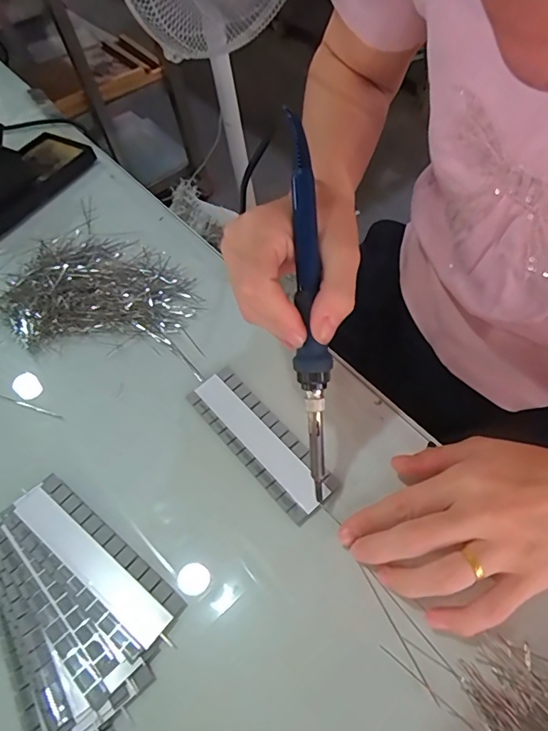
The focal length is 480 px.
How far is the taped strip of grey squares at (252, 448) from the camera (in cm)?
33.1
